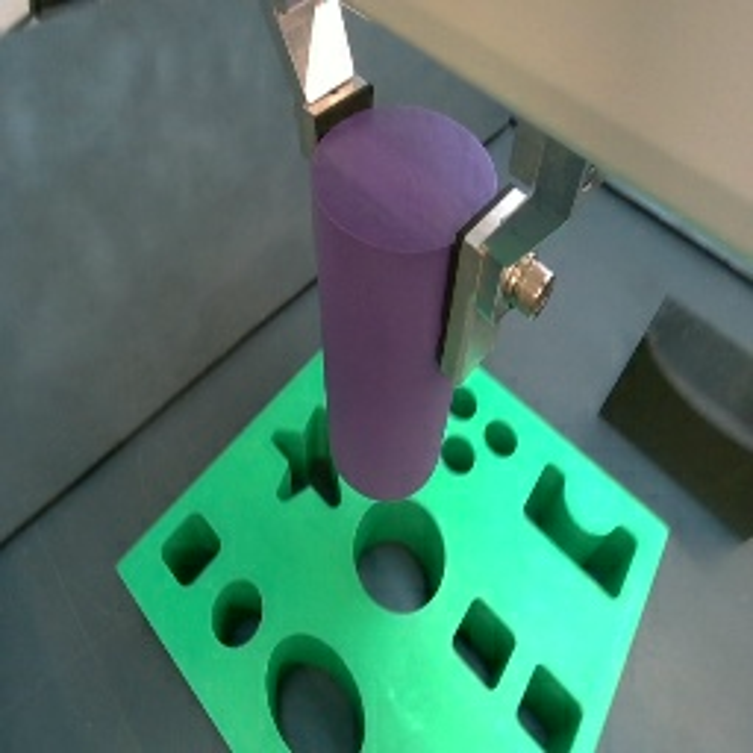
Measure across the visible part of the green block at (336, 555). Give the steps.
Actual size ≈ 30.7 cm
Opposite edges: (127, 555), (660, 555)
Size in pixels = 660 - 127 = 533 px
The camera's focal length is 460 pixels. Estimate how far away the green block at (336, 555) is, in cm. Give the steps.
Distance from the camera = focal length · actual size / size in pixels = 460 · 30.7 / 533 = 26.5 cm
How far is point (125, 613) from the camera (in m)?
0.29
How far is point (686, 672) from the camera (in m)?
0.29
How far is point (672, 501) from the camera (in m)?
0.35
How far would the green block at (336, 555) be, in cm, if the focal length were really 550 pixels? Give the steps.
Distance from the camera = focal length · actual size / size in pixels = 550 · 30.7 / 533 = 31.7 cm
